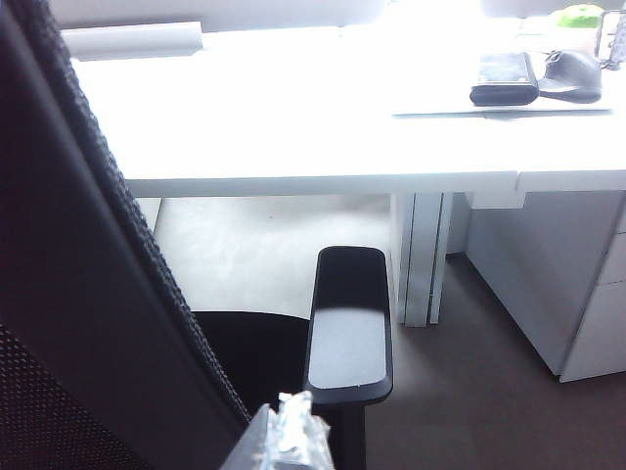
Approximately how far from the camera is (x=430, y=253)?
1.104 metres

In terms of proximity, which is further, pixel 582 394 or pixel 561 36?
pixel 582 394

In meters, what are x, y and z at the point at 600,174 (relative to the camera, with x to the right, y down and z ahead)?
(0.297, -0.062, 0.472)

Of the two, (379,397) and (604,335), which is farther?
(604,335)

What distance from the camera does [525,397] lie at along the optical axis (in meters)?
1.052

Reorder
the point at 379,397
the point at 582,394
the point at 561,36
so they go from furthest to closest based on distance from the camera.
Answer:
the point at 582,394 → the point at 561,36 → the point at 379,397

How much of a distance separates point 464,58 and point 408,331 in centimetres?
71.0

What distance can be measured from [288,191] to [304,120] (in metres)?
0.152

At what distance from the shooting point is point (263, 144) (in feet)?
1.788

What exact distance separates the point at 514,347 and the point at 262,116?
0.925 meters

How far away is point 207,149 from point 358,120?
0.656 feet

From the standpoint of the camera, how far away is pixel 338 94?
0.682m

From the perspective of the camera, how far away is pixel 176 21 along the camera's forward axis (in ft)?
3.363

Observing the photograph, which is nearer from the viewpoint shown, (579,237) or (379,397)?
(379,397)

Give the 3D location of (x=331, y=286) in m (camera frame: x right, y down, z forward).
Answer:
(0.015, 0.065, 0.545)

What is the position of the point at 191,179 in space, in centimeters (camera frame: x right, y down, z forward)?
(-14.1, -6.0, 49.2)

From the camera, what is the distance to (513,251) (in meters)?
1.167

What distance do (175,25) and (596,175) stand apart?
0.914 metres

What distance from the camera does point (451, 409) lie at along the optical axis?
1.020 metres

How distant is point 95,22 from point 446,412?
1.185 meters

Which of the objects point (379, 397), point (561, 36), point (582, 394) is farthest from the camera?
point (582, 394)

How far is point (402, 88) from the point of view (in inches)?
27.15

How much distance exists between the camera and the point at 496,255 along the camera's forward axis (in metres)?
1.253
